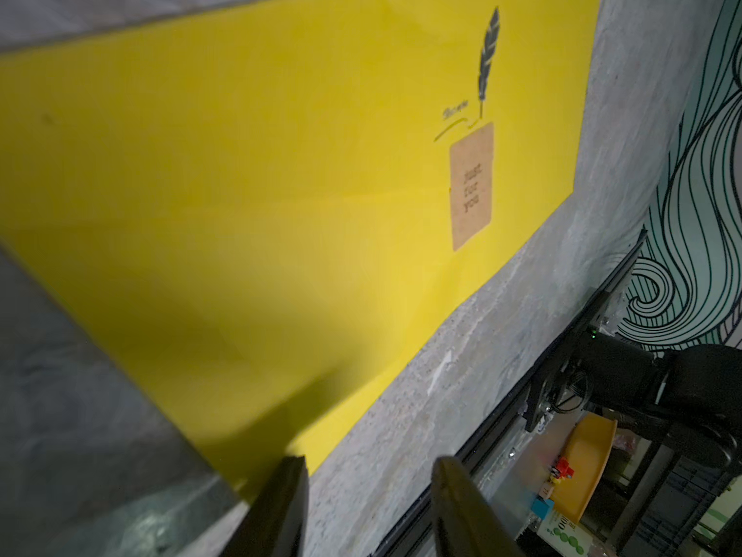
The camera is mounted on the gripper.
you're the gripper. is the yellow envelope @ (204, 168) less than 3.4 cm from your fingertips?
No.

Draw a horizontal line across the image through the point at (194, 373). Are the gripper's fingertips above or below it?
Below.

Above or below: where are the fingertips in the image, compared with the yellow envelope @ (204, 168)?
Below.

